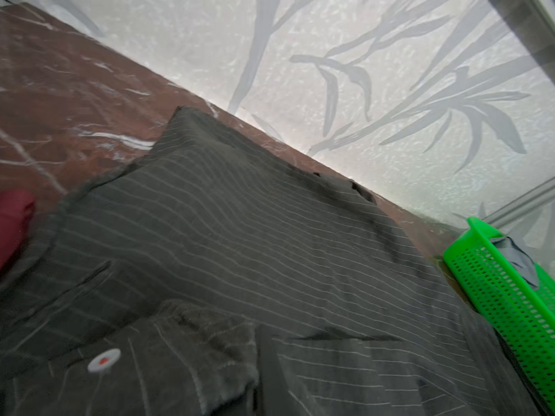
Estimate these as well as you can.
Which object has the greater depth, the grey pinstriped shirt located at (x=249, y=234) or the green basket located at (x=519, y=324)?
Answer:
The green basket
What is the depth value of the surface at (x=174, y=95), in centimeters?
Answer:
About 37.6 centimeters
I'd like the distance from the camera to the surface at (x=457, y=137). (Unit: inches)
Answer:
About 22.8 inches
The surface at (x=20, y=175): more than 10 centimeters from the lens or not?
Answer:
Yes
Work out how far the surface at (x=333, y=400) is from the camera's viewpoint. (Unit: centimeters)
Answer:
About 20.8 centimeters
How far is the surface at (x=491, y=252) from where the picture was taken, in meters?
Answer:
About 0.485 meters
